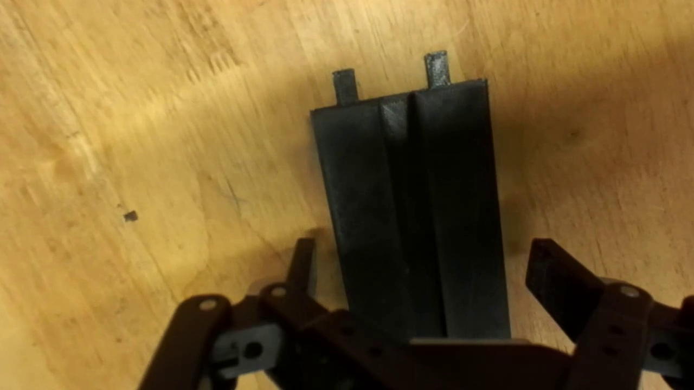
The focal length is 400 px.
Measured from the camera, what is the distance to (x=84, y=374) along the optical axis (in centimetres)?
19.0

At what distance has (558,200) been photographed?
16.0 cm

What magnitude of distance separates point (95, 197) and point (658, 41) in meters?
0.23

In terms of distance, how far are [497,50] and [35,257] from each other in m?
0.21

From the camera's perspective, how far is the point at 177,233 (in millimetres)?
171

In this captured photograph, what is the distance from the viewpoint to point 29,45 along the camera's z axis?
0.510 ft

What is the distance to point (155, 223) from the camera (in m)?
0.17

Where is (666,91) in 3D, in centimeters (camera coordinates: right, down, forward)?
(11.8, -4.0, 14.9)

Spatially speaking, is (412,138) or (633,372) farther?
(412,138)

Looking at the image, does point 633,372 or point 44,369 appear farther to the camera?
point 44,369

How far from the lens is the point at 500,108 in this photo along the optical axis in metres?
0.15

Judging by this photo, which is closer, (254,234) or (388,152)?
(388,152)

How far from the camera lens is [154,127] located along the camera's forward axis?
161 mm

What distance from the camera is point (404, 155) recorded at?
152mm

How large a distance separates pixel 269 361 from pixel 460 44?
0.417 ft

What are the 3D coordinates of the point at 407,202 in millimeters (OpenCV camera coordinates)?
(23, 2, 156)

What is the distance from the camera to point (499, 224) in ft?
0.50

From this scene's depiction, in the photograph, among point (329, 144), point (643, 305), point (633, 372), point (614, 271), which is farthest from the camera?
point (614, 271)

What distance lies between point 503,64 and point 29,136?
0.629ft

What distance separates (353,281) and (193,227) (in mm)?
72

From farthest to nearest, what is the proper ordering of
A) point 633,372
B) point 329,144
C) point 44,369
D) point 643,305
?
1. point 44,369
2. point 329,144
3. point 643,305
4. point 633,372

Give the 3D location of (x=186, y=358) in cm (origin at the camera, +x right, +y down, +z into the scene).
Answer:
(-3.5, 3.5, 8.6)

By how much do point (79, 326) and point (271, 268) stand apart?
0.314 feet
